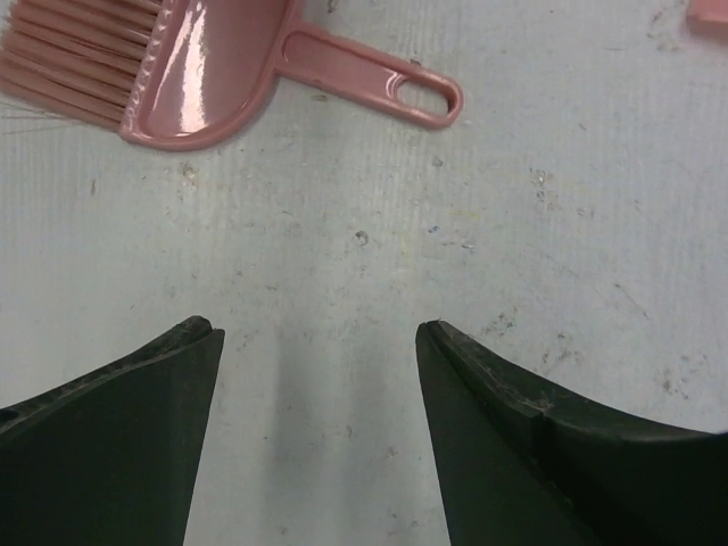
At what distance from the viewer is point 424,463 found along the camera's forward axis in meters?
0.222

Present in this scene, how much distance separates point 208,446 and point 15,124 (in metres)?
0.167

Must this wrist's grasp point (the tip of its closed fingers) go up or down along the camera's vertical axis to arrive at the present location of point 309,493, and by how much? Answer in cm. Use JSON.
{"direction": "down", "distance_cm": 8.1}

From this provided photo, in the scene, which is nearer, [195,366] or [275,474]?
[195,366]

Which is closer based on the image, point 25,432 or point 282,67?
point 25,432

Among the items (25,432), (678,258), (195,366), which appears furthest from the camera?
(678,258)

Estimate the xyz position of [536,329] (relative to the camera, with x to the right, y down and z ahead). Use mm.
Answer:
(75, 25, 223)

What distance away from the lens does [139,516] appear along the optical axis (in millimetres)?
84

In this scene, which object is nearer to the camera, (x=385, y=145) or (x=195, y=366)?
(x=195, y=366)

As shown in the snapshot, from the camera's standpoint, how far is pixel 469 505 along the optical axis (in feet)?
0.335

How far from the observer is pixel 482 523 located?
94 millimetres

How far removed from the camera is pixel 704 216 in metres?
0.226

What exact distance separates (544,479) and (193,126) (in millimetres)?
195

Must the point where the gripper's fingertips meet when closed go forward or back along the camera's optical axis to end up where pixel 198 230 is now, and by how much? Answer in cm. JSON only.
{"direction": "forward", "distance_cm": 6.3}

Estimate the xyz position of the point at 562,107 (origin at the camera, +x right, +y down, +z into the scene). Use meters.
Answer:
(0.086, -0.072, 0.220)

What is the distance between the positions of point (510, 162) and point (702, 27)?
0.329 feet

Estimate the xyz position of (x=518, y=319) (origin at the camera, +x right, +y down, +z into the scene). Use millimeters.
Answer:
(67, 20, 223)

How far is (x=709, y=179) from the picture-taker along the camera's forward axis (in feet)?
0.740

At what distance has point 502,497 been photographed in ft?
0.276

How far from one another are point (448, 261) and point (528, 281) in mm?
36

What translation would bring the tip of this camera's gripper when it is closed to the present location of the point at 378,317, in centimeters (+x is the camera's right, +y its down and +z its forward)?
(2.1, 0.2, 7.0)

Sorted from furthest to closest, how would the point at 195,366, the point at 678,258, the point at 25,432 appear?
the point at 678,258, the point at 195,366, the point at 25,432

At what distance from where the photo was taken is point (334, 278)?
217 mm

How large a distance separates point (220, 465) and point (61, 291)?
0.105 metres

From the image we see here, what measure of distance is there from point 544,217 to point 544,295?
3.4 cm

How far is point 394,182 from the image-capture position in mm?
217

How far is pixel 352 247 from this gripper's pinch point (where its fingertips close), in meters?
0.075
